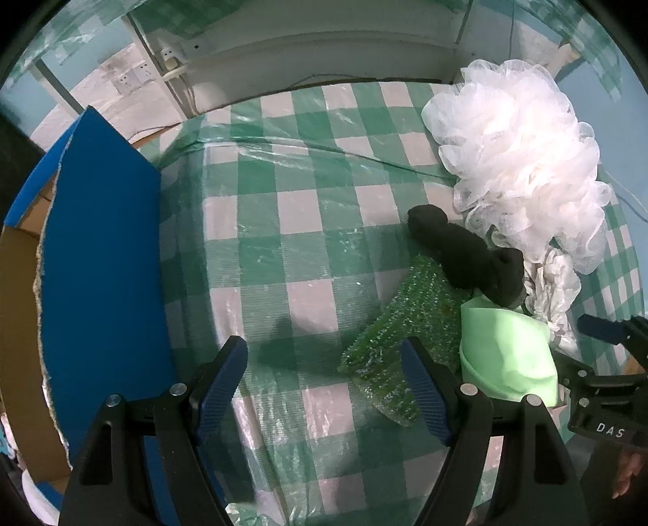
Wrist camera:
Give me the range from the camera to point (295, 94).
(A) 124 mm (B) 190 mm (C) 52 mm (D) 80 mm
B
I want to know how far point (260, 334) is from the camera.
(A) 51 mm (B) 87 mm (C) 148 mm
C
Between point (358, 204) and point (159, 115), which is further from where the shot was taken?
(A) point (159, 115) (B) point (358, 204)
A
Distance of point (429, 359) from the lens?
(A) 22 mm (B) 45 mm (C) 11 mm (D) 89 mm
D
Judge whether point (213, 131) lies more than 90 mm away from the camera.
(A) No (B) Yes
B
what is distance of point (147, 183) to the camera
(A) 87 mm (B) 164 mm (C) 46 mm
B
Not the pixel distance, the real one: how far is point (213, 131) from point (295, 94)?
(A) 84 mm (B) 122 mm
A
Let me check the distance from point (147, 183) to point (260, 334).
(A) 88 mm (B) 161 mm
B
